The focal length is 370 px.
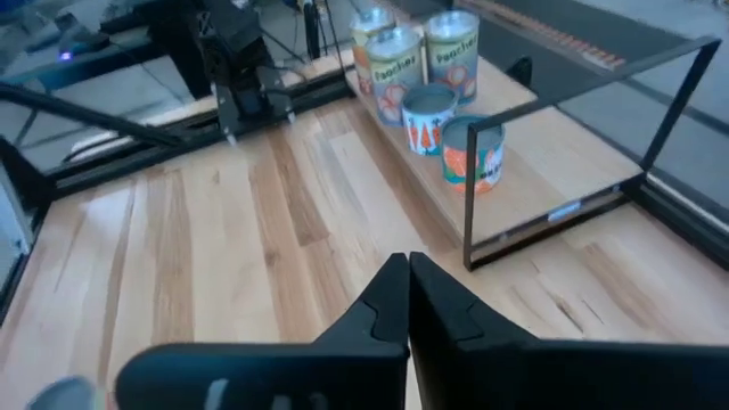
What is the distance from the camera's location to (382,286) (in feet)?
0.27

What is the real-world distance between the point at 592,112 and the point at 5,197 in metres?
2.13

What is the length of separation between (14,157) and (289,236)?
0.45 m

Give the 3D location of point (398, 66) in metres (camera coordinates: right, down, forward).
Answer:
(0.034, -0.166, 0.435)

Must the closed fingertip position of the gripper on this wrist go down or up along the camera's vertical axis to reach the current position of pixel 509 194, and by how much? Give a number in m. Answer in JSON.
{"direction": "up", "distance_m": 0.032}

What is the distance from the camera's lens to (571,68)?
2172 mm

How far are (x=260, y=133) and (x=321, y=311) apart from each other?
1.203 ft

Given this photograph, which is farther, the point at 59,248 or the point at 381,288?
the point at 59,248

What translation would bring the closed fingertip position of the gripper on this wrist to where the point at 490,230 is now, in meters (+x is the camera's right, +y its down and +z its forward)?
(0.105, 0.003, 0.245)

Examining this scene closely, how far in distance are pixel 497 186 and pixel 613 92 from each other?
6.517 feet

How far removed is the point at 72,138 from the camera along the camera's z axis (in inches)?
104.78

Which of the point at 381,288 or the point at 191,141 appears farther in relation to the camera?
the point at 191,141

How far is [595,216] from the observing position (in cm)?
39.8

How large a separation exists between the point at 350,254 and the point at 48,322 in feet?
1.19

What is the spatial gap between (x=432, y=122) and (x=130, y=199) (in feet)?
1.54

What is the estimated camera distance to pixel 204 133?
61.6 centimetres

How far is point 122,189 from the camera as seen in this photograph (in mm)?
587

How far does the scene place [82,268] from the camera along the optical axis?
0.48 meters

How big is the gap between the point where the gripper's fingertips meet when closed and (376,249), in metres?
0.31

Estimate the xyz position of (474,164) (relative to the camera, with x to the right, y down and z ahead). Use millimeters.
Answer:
(77, -31, 270)

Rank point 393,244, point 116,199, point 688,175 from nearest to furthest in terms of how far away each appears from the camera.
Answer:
point 393,244 < point 116,199 < point 688,175

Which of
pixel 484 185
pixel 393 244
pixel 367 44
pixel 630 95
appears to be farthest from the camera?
pixel 630 95

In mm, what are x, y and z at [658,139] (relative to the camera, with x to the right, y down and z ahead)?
(269, -63, 340)

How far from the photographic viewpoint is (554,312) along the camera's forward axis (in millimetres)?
334

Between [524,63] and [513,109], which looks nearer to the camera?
[513,109]

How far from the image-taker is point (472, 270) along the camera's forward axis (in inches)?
14.81

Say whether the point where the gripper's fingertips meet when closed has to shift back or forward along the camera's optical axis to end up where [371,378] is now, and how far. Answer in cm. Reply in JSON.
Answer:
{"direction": "back", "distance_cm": 7.3}
